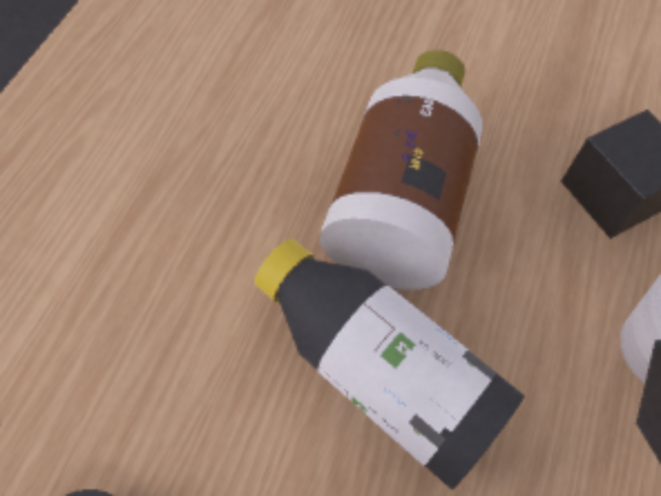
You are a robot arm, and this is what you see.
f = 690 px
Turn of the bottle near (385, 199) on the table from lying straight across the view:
72 deg
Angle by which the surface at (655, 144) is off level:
0 deg
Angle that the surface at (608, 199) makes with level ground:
90 deg
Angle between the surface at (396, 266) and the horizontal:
90 deg
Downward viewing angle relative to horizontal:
62 deg
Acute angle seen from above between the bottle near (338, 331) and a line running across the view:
41 deg
